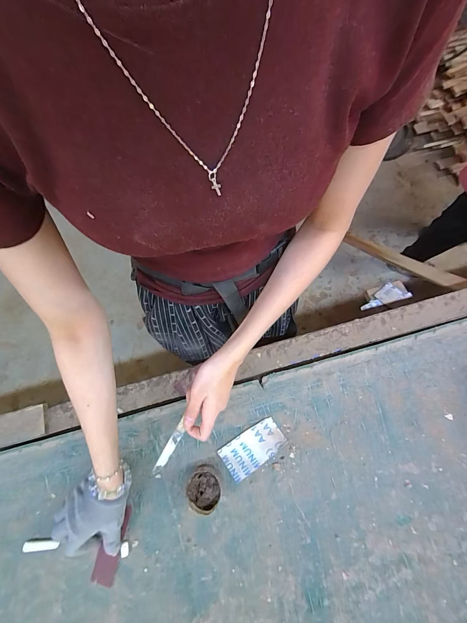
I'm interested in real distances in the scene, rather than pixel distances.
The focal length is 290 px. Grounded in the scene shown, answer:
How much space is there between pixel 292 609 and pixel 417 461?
28.1cm

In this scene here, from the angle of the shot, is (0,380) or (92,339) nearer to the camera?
(92,339)

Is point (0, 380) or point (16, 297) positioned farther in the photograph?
point (16, 297)

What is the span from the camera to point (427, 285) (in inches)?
52.99

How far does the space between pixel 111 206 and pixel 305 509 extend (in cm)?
48.7

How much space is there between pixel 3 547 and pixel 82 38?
612 mm

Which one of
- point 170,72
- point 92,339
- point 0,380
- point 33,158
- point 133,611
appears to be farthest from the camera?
point 0,380

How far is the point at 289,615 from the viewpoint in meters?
0.398

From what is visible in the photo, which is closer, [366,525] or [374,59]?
[374,59]

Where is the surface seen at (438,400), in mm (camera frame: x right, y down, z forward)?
(350, 153, 493)

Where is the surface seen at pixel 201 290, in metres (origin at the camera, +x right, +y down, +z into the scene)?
(-0.043, -0.027, 0.380)

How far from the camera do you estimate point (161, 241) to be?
0.204 meters

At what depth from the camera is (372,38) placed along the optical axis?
153mm

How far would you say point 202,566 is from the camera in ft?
1.366

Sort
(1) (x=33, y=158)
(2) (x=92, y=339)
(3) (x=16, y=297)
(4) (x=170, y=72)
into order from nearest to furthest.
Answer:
(4) (x=170, y=72) < (1) (x=33, y=158) < (2) (x=92, y=339) < (3) (x=16, y=297)

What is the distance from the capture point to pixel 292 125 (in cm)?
16.6

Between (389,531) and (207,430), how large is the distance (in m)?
0.320

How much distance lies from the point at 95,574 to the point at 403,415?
527 millimetres

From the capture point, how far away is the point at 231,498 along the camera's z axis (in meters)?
0.445

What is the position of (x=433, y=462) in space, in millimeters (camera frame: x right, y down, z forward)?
(319, 242, 462)

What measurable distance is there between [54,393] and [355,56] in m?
1.468

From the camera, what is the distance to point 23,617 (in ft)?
1.297

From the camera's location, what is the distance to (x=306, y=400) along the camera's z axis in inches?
19.17
